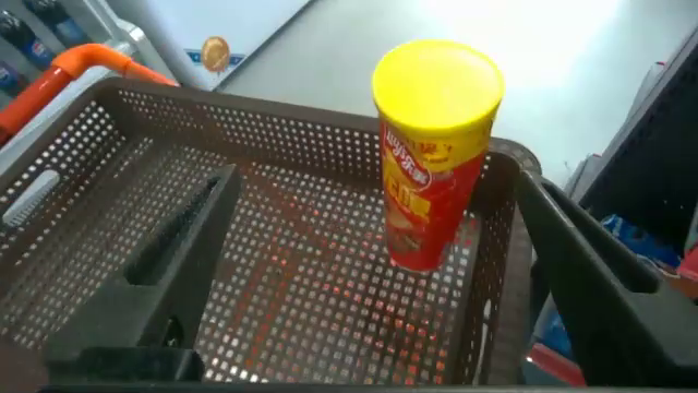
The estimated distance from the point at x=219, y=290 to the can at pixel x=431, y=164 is 267 millimetres.
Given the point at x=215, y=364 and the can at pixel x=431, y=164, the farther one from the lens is the point at x=215, y=364.
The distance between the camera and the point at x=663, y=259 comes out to 500 millimetres.
